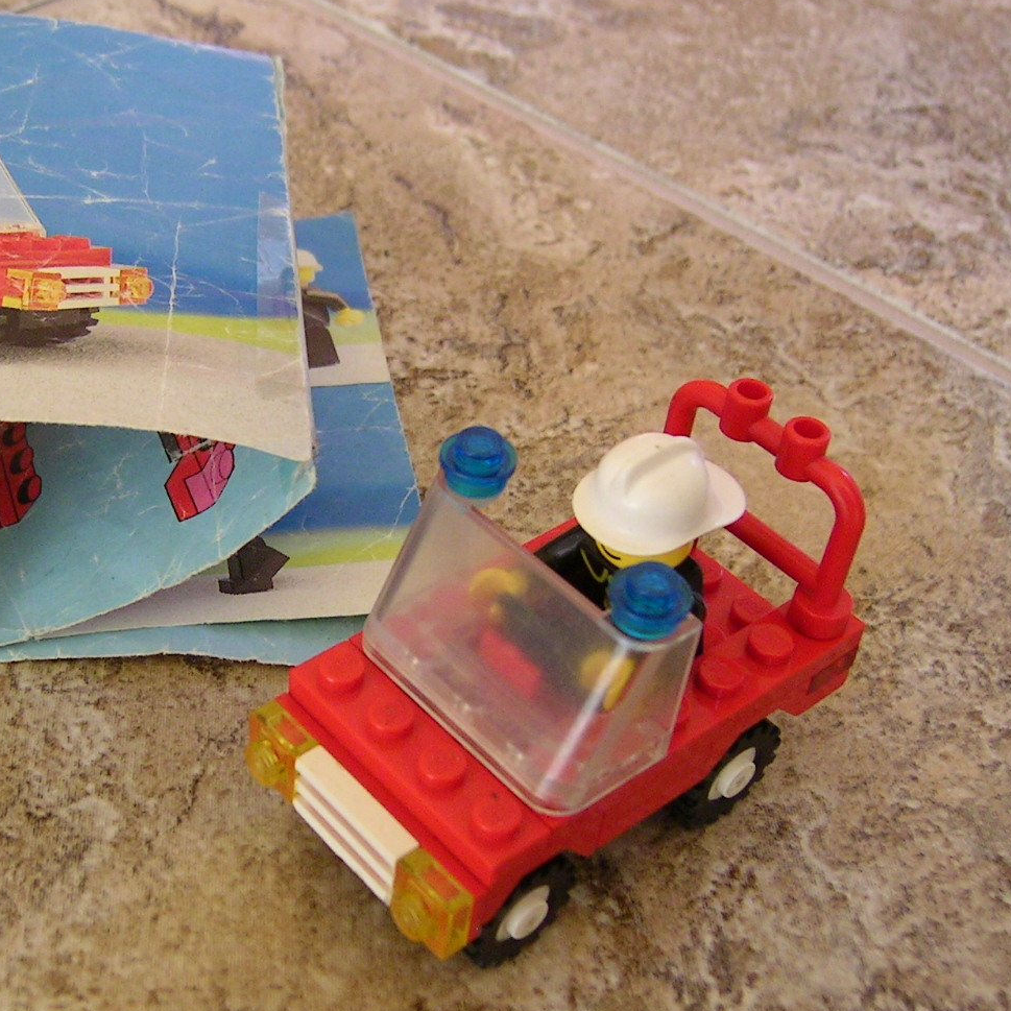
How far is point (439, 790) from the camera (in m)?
0.17
